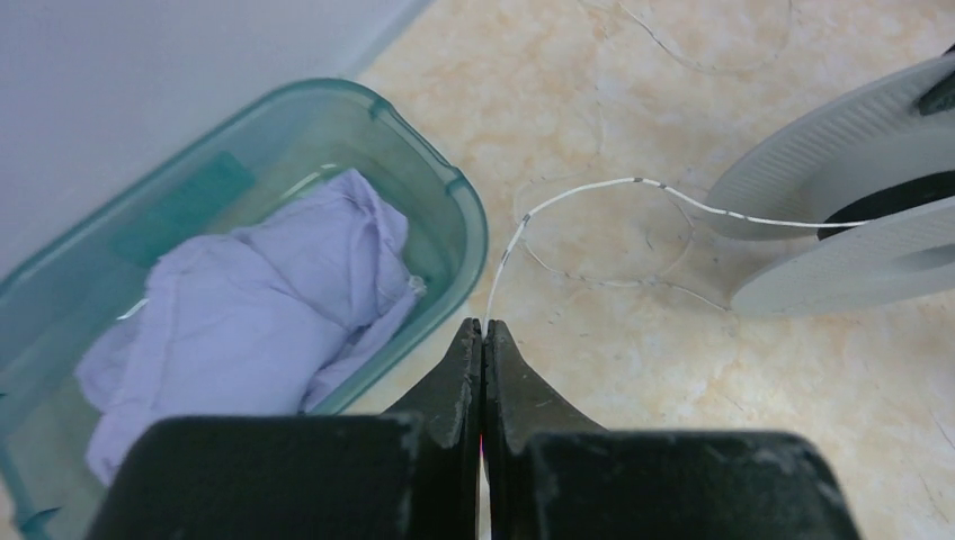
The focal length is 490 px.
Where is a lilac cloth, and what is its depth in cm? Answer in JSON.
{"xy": [283, 297], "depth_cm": 33.7}
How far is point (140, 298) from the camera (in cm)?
42.6
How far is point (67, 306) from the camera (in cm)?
39.0
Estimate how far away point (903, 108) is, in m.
0.235
